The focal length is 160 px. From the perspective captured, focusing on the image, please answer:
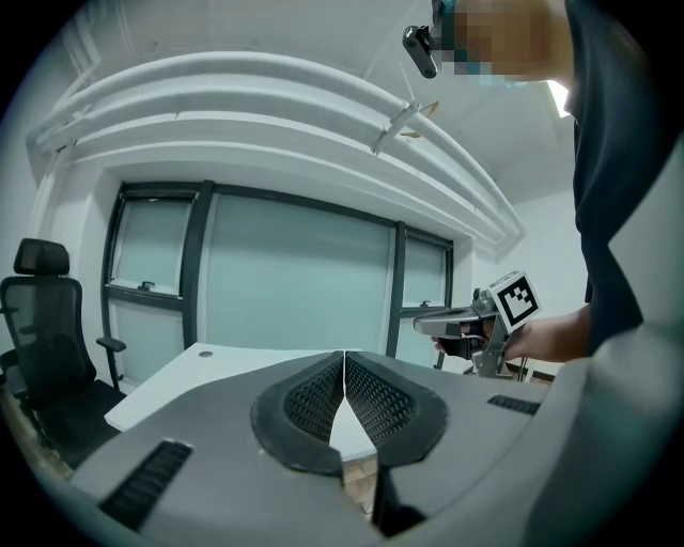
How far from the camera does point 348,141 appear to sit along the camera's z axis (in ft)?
2.941

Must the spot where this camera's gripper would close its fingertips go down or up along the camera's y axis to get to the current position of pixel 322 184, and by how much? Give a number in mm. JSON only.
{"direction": "up", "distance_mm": 649}

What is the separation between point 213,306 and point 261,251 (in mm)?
547

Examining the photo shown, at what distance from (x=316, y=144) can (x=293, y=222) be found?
600 millimetres

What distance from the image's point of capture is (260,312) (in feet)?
3.653

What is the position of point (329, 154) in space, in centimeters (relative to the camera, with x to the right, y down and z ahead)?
(-9.8, -80.6, 95.9)

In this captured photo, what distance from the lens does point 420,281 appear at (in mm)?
1728

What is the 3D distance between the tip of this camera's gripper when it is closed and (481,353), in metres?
0.223

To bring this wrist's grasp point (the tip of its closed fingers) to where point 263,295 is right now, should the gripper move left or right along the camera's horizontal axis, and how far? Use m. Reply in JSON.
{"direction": "left", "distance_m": 0.611}

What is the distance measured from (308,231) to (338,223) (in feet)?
0.902

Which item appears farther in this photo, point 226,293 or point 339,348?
point 339,348

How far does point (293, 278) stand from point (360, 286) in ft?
1.944

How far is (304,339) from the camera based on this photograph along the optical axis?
123.2 cm

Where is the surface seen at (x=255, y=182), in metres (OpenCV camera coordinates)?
(-0.627, -0.641, 0.979)

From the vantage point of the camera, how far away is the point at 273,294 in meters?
1.154

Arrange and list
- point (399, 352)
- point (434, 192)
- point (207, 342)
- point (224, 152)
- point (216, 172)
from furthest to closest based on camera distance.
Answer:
1. point (399, 352)
2. point (434, 192)
3. point (207, 342)
4. point (216, 172)
5. point (224, 152)

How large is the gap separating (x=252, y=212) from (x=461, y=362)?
2733 mm

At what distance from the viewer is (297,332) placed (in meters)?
1.214

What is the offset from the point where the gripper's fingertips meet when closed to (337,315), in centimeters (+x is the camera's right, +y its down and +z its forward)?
(-6.6, 32.2, 123.5)

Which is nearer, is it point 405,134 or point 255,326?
point 405,134

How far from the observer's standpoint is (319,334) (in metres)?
1.279

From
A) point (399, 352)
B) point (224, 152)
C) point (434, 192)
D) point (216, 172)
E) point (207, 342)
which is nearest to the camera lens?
point (224, 152)

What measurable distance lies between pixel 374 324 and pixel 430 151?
152.4 cm

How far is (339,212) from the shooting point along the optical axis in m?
1.336

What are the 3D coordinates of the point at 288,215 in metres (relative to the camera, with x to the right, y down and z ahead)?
(-0.447, -0.453, 1.210)

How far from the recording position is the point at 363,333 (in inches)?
56.83
